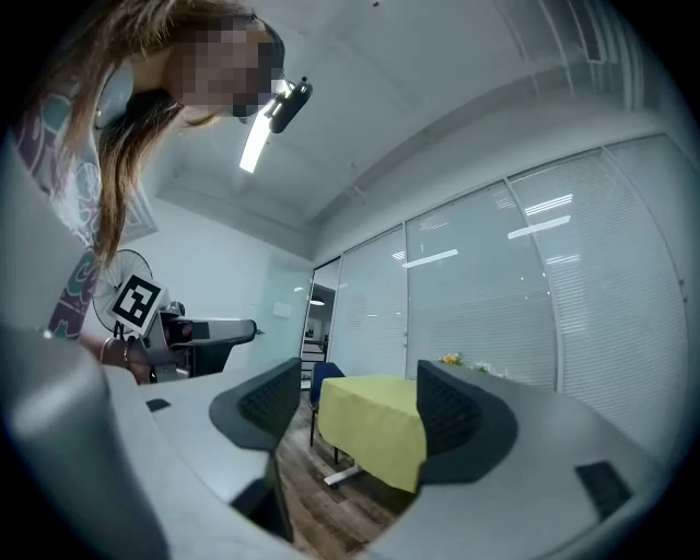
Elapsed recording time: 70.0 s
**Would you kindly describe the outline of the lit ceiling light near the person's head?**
It is a long, narrow rectangle.

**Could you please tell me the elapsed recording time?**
The elapsed recording time is 70.0 s.

**Which has the larger depth value, pixel (247, 409) or pixel (393, 138)?**
Pixel (393, 138)

**Pixel (279, 210) — depth, in m?**
Roughly 2.94 m

**Which is farther out, pixel (266, 317) or the table seen at (377, 427)?**
Pixel (266, 317)

**camera to pixel (419, 137) distance pls
I need it in m.**
Roughly 1.73 m

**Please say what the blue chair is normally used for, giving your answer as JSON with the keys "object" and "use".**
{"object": "blue chair", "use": "sitting on"}

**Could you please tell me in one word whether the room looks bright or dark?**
Bright

